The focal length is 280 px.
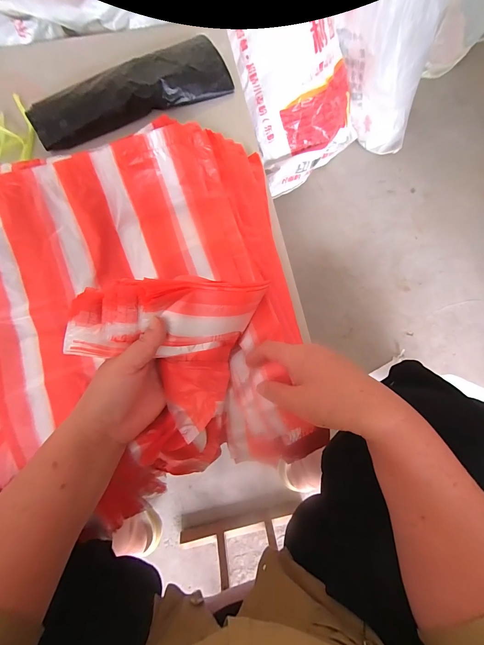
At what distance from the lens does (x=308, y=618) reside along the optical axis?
0.934 ft

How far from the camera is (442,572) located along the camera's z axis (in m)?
0.22

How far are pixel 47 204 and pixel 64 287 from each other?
0.11 m

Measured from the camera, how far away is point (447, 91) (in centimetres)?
108.8

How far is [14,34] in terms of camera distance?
0.55 meters

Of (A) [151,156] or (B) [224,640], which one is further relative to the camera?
(A) [151,156]

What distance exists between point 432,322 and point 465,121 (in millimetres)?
838

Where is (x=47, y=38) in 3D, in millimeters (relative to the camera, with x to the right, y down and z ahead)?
(-399, -585, 570)

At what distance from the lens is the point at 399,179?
995mm

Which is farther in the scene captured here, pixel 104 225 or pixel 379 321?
pixel 379 321

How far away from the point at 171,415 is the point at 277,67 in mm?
866

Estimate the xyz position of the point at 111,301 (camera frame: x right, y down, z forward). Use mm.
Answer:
(-122, -20, 258)

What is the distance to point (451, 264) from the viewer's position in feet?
2.96

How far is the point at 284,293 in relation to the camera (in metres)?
0.40

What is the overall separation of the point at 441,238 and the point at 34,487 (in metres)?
1.15

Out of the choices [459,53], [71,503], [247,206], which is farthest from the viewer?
[459,53]

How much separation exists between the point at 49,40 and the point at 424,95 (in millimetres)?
1272

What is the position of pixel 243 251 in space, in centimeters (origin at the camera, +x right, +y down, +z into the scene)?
(0.1, -9.2, 35.8)

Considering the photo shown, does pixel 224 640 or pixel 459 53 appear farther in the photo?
pixel 459 53

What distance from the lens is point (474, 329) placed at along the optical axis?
0.84 meters

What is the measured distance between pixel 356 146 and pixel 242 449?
3.690 feet

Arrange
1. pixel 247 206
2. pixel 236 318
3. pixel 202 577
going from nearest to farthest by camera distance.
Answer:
1. pixel 236 318
2. pixel 247 206
3. pixel 202 577

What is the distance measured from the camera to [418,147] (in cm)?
104.3
